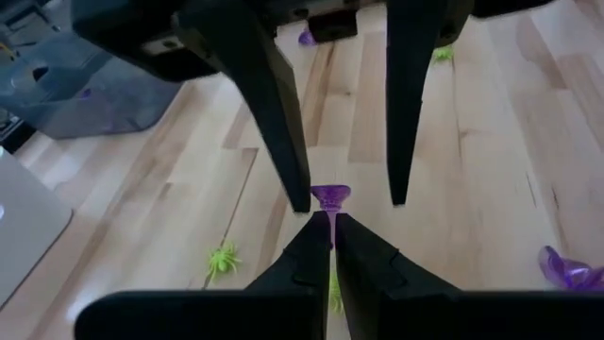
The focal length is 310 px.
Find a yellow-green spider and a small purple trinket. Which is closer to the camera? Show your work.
Yellow-green spider: at (223, 256), depth ≈ 22.6 cm
Small purple trinket: at (569, 273), depth ≈ 16.5 cm
Compare the depths: 16.5 < 22.6
Closer to the camera: small purple trinket
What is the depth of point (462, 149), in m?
0.239
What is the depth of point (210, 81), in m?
0.398
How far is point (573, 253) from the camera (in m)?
0.175
